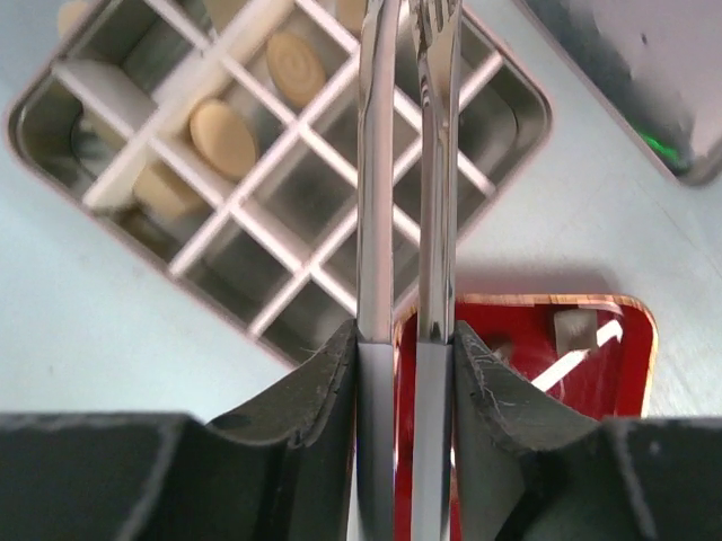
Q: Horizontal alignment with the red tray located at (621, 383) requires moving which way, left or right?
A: right
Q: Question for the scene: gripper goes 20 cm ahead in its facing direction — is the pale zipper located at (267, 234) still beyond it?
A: not in frame
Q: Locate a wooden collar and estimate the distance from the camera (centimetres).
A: wooden collar not visible
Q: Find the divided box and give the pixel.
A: (51, 96)
